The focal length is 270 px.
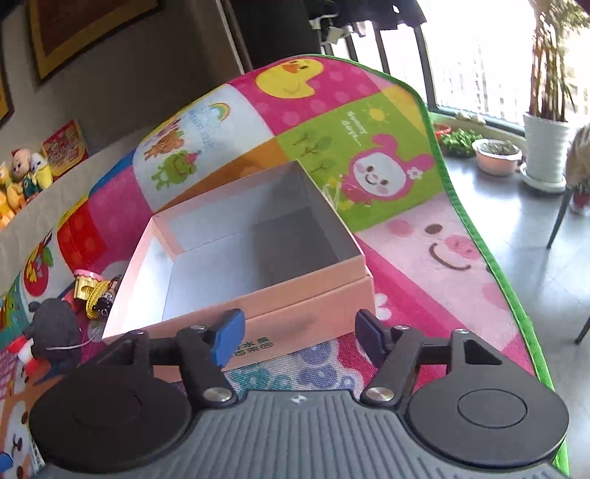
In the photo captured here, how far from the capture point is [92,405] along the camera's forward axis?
0.139 ft

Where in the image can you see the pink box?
(258, 239)

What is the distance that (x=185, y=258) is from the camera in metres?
0.324

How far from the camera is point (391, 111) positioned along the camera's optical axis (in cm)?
36.4

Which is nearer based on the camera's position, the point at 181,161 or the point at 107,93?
the point at 181,161

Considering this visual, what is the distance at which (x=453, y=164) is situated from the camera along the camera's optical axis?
62.47 inches

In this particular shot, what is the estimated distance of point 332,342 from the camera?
19.4 cm

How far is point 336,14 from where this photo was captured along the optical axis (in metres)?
0.970

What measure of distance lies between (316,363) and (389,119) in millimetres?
349

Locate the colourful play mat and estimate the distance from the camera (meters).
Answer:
(424, 228), 0.278 meters

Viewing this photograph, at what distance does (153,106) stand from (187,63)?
227mm

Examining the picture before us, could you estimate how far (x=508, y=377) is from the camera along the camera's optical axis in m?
0.051

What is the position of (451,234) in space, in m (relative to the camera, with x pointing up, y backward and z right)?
(0.014, -0.259, 0.162)

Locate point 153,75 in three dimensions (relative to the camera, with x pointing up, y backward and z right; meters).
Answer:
(0.718, -0.859, -0.603)

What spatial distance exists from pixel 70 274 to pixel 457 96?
2.715 m

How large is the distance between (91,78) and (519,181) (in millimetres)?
2315

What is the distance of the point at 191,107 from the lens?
1.307 ft

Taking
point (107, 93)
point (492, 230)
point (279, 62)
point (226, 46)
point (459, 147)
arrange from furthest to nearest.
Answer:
point (459, 147)
point (492, 230)
point (107, 93)
point (226, 46)
point (279, 62)

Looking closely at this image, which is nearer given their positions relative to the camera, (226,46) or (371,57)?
(226,46)
